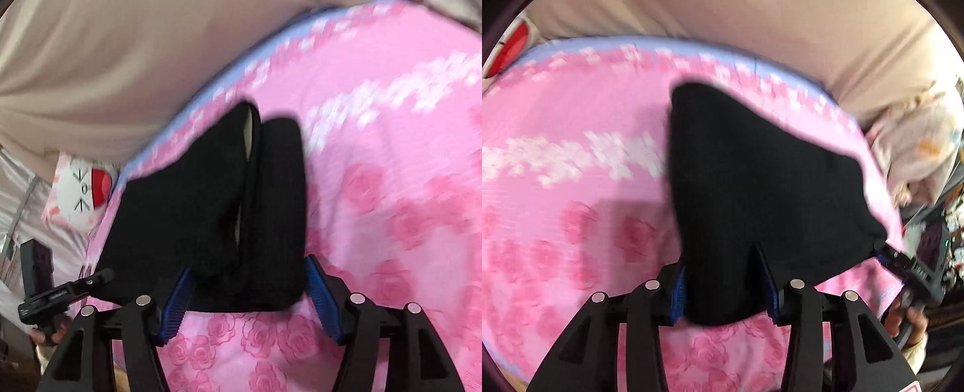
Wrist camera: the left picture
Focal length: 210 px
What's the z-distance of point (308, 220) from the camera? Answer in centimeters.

The camera is 13.2 cm from point (308, 220).

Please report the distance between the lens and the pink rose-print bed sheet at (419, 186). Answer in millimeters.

About 85 mm.

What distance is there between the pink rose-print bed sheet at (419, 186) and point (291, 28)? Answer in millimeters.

approx 412 mm

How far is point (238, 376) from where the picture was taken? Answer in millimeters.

Close to 100 mm.

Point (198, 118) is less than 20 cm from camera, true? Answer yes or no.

no

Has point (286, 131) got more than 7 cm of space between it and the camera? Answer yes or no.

yes

